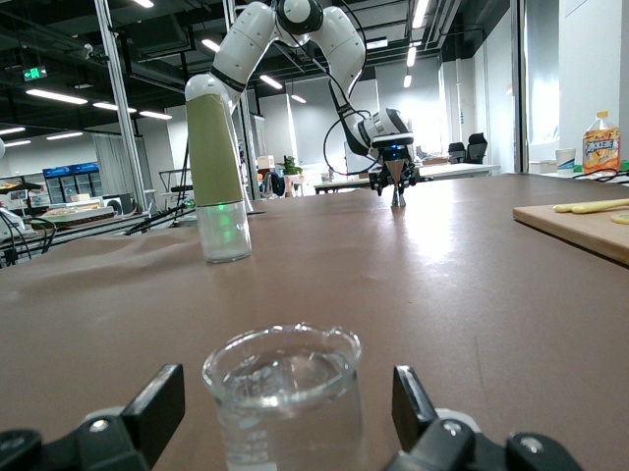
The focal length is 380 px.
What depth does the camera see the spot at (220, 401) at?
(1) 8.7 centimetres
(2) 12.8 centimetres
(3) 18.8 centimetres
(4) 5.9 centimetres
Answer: (3)
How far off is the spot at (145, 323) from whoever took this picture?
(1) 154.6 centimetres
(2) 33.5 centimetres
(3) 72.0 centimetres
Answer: (2)
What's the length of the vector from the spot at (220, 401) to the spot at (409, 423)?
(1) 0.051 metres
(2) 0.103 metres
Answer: (2)
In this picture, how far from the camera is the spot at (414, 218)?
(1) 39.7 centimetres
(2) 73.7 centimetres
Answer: (2)
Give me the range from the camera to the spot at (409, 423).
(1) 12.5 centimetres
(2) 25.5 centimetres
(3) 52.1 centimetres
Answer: (1)
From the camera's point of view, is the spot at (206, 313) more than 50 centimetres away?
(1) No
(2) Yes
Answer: (1)
